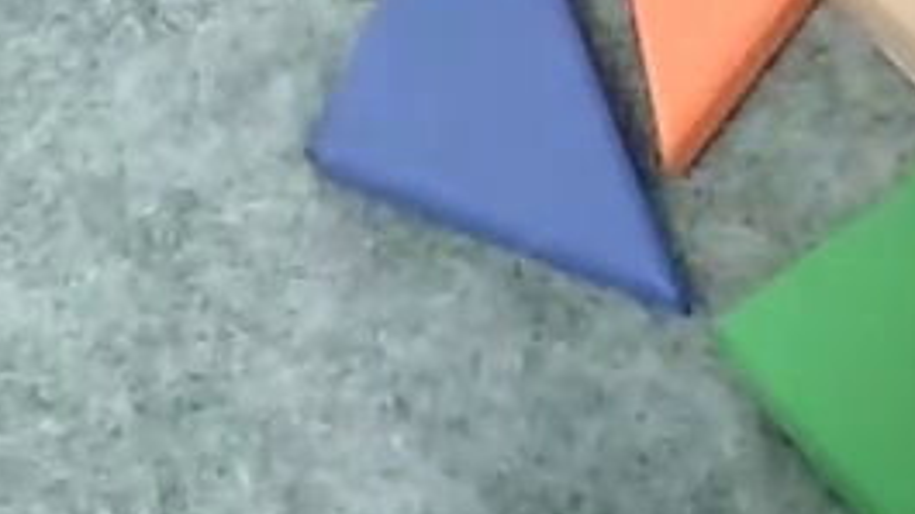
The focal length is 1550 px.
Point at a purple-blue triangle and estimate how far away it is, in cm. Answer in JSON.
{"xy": [471, 112], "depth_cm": 17.3}
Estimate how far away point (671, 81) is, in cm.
16.8
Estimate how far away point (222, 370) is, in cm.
17.9
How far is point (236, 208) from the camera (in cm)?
18.6
